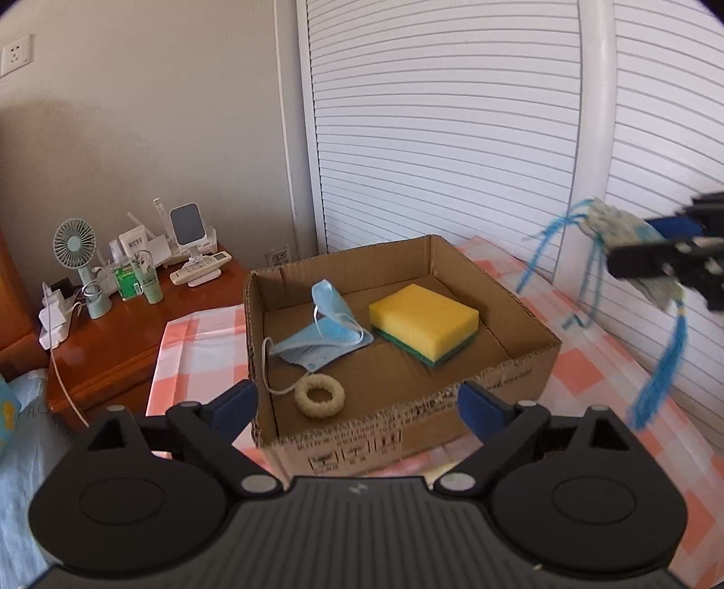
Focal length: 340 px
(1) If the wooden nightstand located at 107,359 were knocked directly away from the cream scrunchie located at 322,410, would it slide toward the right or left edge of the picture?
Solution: left
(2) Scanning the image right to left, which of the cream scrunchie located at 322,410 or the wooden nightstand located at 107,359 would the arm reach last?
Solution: the wooden nightstand
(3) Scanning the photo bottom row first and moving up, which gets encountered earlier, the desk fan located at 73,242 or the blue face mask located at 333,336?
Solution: the blue face mask
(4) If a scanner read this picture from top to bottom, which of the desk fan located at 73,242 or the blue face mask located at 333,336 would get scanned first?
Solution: the desk fan
